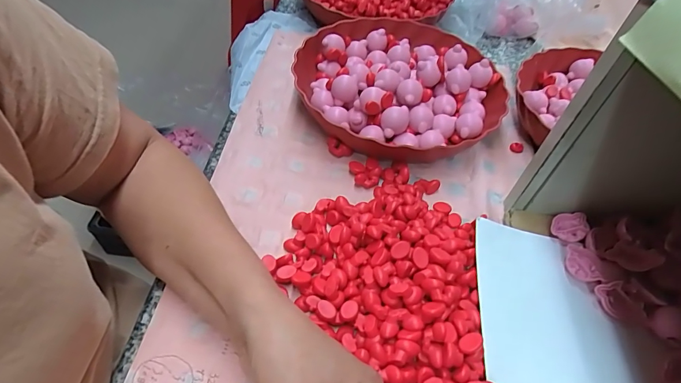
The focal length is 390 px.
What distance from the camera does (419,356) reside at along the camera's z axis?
28.5 centimetres

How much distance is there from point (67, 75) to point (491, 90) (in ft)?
1.367

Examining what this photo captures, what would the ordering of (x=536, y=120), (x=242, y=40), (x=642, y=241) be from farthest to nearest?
(x=242, y=40) > (x=536, y=120) > (x=642, y=241)

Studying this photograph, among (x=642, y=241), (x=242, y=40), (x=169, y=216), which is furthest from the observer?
(x=242, y=40)

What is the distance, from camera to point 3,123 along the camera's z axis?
19.0 centimetres

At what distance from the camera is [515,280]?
0.325 meters

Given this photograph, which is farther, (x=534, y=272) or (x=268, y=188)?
(x=268, y=188)

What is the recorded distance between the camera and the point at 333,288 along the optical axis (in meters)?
0.301

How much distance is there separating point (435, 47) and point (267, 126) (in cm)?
25.3

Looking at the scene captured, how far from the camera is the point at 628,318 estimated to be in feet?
1.019

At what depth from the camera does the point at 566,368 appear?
292 millimetres

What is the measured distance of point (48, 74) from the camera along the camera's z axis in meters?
0.221

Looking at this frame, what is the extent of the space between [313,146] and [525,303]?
0.842ft

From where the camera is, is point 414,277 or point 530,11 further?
point 530,11

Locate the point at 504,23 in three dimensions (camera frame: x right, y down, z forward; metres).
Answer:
(0.253, -0.259, 0.601)

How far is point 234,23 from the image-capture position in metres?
1.623

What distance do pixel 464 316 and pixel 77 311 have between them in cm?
25.1

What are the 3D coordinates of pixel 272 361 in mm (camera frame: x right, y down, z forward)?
(-37, 93, 213)

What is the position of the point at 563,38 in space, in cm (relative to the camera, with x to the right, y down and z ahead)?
(35.3, -24.1, 61.6)

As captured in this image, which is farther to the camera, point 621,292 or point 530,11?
point 530,11

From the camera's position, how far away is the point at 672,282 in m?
0.313

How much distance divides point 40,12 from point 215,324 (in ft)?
0.782

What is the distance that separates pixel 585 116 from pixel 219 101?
1.075 m
